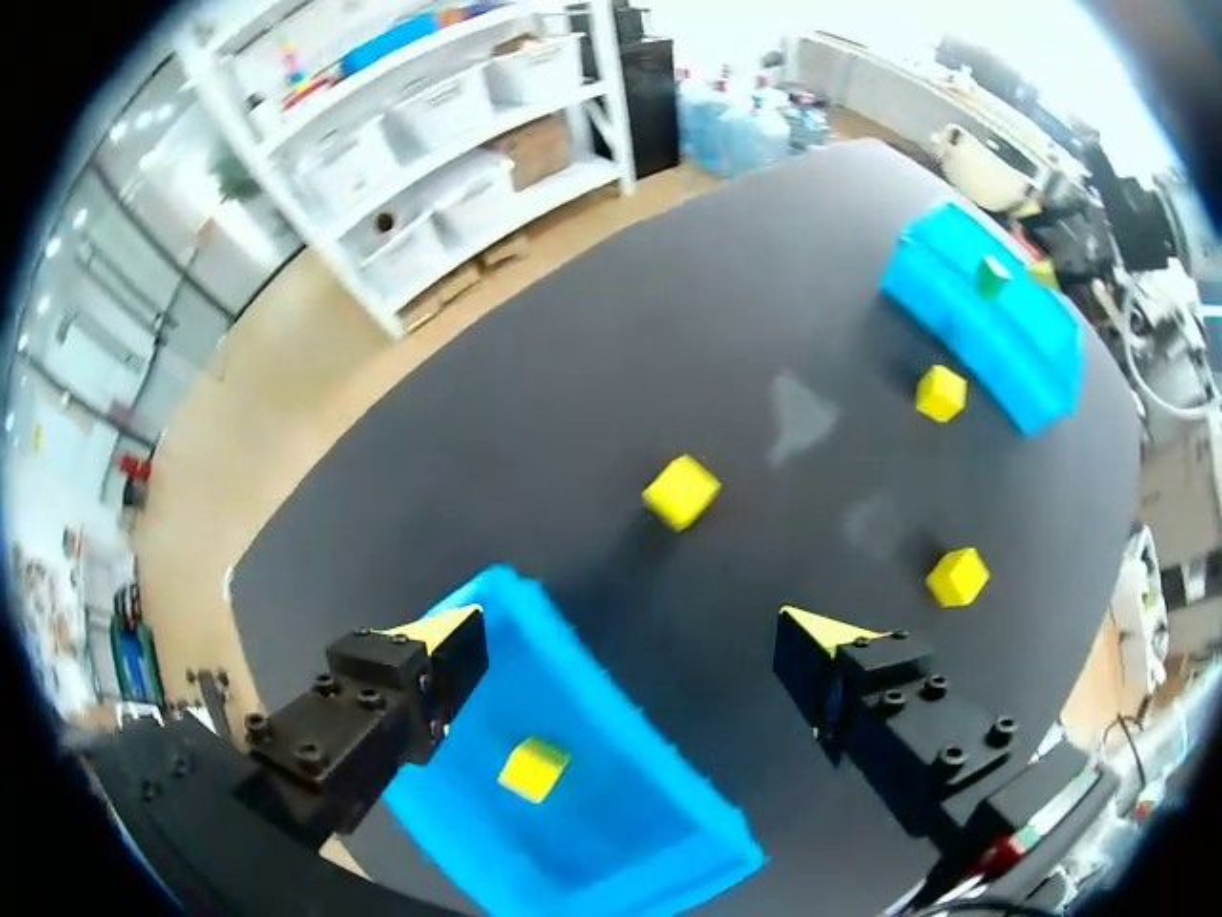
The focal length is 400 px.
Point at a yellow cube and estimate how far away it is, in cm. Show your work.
Pixel: (684, 488)
Edge pixels: (660, 514), (705, 468)
Apparent size = sqrt((705 - 660)^2 + (514 - 468)^2) = 64 px
Real size: about 4.0 cm
Distance from the camera = focal length * real size / apparent size = 400 * 4.0 / 64 = 25.0 cm
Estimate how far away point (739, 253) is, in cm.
33.7
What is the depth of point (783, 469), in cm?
26.7
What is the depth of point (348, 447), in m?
0.311
